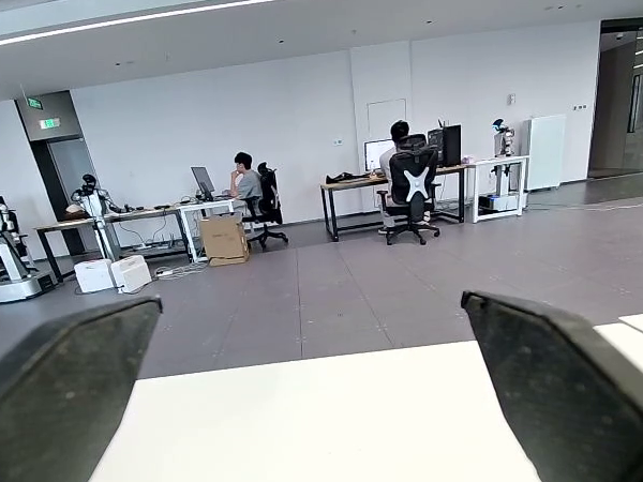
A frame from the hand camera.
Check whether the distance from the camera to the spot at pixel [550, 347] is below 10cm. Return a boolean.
true
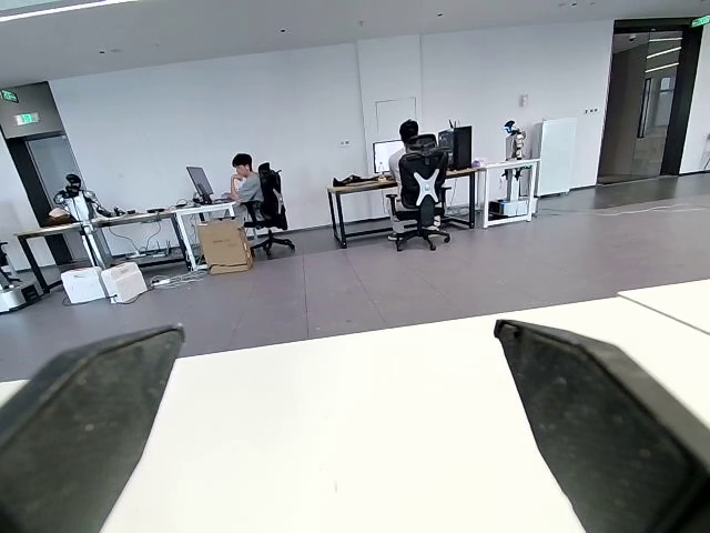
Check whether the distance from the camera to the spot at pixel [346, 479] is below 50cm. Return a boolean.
true
